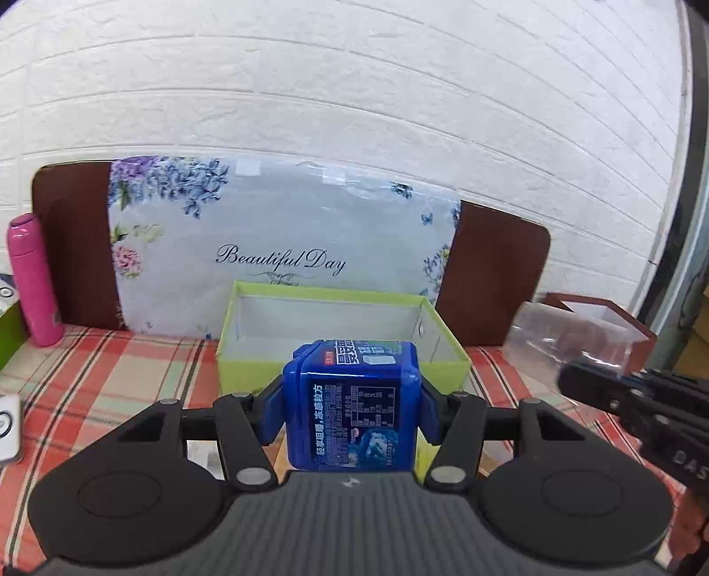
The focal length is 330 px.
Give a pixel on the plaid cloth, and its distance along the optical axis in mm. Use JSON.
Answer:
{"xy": [111, 377], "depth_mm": 332}

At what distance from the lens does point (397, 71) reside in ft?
1.166

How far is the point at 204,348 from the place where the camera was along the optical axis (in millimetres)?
432

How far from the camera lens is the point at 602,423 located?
15.98 inches

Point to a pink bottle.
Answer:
(33, 279)

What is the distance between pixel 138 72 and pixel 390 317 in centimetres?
51.2

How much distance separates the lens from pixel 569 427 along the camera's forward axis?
0.072 m

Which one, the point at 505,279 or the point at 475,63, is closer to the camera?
the point at 475,63

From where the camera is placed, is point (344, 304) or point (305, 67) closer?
point (305, 67)

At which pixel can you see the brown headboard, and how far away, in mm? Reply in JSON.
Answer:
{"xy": [492, 262], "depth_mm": 496}

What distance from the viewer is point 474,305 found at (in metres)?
0.528

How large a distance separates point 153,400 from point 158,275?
0.171 m

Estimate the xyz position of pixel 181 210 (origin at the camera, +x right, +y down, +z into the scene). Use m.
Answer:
(-0.211, -0.112, 0.366)

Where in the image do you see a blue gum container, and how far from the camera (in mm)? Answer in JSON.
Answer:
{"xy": [352, 403], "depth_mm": 121}

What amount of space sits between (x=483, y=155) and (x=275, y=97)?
30.8cm

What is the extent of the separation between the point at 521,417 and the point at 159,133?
461 mm

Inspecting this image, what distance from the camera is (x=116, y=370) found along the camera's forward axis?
1.130 feet

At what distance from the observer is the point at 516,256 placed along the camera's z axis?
50.0 centimetres

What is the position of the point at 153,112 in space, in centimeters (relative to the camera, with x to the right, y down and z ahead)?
(-25.3, -24.1, 31.8)

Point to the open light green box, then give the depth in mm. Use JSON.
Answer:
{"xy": [341, 330], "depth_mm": 491}

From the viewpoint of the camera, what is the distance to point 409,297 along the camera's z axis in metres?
0.483

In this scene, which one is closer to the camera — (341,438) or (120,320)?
(341,438)
